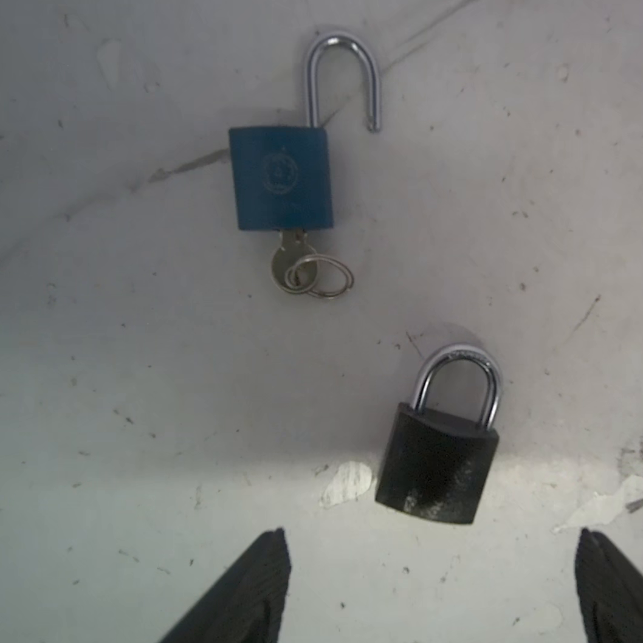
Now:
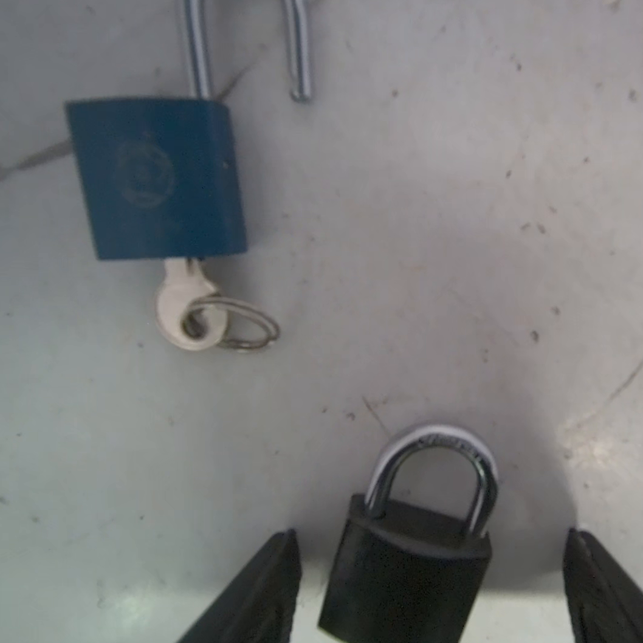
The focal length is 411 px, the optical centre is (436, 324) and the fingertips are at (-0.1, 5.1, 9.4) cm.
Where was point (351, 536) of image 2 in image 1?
[401, 426]
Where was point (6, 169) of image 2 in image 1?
[166, 173]
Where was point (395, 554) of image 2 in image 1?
[434, 436]
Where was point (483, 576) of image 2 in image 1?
[494, 454]
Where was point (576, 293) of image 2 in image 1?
[548, 257]
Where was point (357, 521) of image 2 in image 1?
[406, 413]
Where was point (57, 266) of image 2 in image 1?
[195, 240]
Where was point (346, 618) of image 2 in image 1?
[397, 490]
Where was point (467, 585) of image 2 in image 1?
[483, 460]
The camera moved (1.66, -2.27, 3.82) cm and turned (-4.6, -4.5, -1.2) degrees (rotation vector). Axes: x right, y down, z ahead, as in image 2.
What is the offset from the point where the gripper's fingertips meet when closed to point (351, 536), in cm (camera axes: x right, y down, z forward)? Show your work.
Same point in image 1: (401, 426)
Lens distortion: small
Corrected for the turn = (401, 426) rotated by (4.6, 4.5, 1.2) degrees = (432, 391)
Parallax in y = 391 - 536 = -145 px
Pixels from centre = 391 - 324 = 67 px
Depth = (focal length · move down - pixels from centre · move ahead) / parallax = (411 · (-2.27) - 67 · 3.82) / (-145) = (-932.97 - 255.94) / (-145) = -1188.91 / (-145) = 8.2 cm
Right of the camera ≈ -1.7 cm
Down from the camera ≈ 4.0 cm
Offset = (right, down, depth) - fingertips = (-1.7, 4.0, 8.2) - (-0.1, 5.1, 9.4) = (-1.6, -1.1, -1.2) cm
Is that point where the fingertips would close? maybe
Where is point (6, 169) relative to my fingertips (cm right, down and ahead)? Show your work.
Same point in image 1: (166, 173)
Lens distortion: small
Corrected for the turn = (166, 173) rotated by (4.6, 4.5, 1.2) degrees = (206, 137)
Parallax in x = 206 - 6 = 200 px
Pixels from centre = 206 - 436 = -230 px
Depth = (focal length · move right - pixels from centre · move ahead) / parallax = (411 · 1.66 - (-230) · 3.82) / 200 = (682.26 - (-878.6)) / 200 = 1560.86 / 200 = 7.8 cm
Right of the camera = (x - centre x) · depth / focal length = (6 - 436) · 7.8 / 411 = -8.2 cm
Down from the camera = (y - centre y) · depth / focal length = (169 - 324) · 7.8 / 411 = -2.9 cm
Offset = (right, down, depth) - fingertips = (-8.2, -2.9, 7.8) - (-0.1, 5.1, 9.4) = (-8.1, -8.0, -1.6) cm
Is that point where the fingertips would close? no
